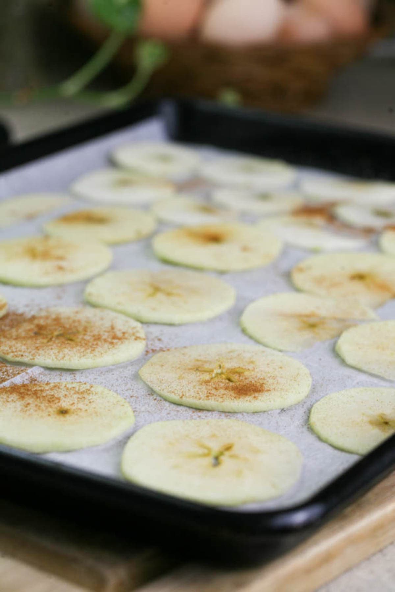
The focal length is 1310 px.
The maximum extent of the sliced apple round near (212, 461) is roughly 7cm.
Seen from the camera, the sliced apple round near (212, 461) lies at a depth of 51cm.
